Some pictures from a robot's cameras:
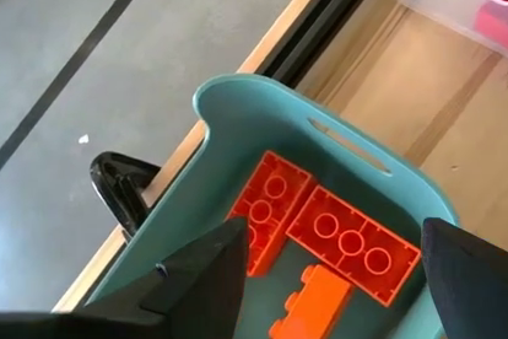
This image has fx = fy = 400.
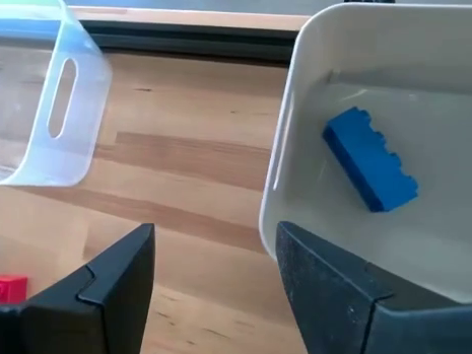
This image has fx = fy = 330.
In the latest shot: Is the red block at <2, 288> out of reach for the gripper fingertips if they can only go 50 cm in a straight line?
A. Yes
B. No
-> B.
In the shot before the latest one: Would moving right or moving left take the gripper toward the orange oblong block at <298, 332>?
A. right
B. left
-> B.
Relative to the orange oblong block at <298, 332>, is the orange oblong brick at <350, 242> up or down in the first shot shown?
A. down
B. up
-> B.
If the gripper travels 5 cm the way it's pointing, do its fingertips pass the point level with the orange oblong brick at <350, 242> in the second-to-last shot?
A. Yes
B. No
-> B.
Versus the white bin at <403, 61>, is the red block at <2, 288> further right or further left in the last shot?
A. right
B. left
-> B.
